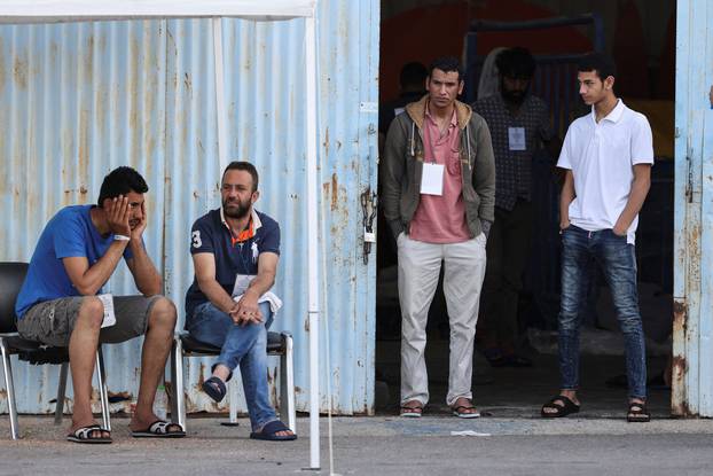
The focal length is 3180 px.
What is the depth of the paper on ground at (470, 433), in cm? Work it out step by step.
Edge pixels: (450, 433), (490, 434)
True size ~ 20.8 cm
Size in pixels = sqrt((490 - 450)**2 + (434 - 433)**2) = 40 px
Depth = focal length * true size / size in pixels = 3180 * 20.8 / 40 = 1653.6 cm
